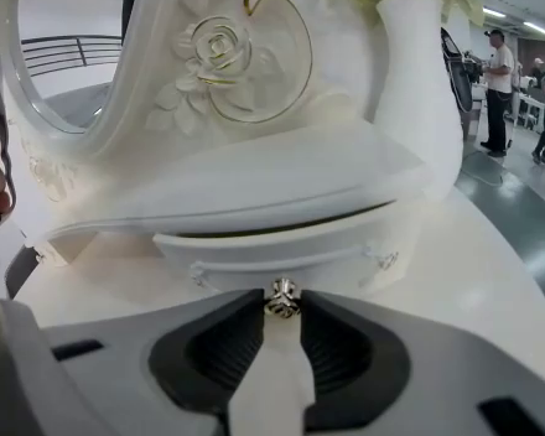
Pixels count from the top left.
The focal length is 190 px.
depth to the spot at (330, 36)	13 cm.
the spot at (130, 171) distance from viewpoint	25 cm.
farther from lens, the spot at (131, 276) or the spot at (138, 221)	The spot at (131, 276).
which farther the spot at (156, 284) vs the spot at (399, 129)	The spot at (156, 284).
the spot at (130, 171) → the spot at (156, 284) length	17 cm.
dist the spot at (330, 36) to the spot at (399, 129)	11 cm.
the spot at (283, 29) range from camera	12 cm.
